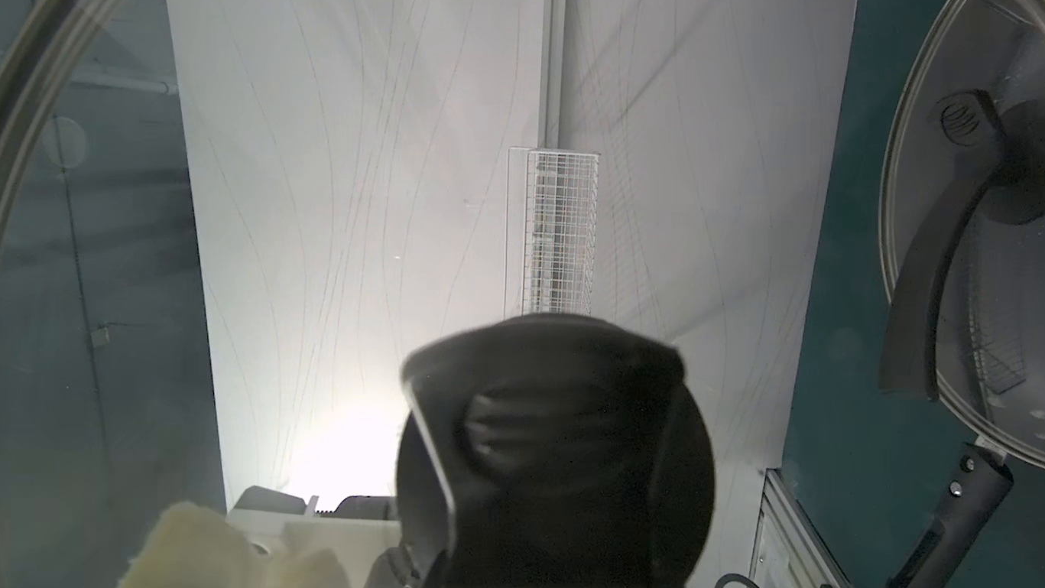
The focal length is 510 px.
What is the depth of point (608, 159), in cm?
75.4
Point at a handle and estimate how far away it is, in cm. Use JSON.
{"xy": [965, 112], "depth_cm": 28.5}
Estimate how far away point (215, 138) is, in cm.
81.5
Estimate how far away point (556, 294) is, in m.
0.80
